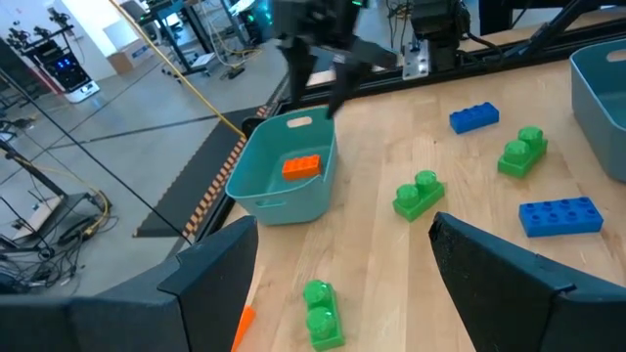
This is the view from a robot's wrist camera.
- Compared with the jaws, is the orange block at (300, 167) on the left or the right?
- It's left for the orange block at (300, 167).
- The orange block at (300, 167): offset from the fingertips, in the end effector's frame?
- Go 1.4 inches left, 4.3 inches down and 16.4 inches forward.
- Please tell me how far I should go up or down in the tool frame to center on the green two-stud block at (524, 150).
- Move 1.7 inches down.
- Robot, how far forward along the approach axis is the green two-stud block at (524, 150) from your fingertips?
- Roughly 10.9 inches.
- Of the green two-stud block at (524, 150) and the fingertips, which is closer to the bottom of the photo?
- The fingertips are closer to the bottom edge than the green two-stud block at (524, 150).
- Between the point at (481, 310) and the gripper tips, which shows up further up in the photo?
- In the photo, the gripper tips appear further up.
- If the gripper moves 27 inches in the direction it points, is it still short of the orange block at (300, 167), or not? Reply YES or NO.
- NO.
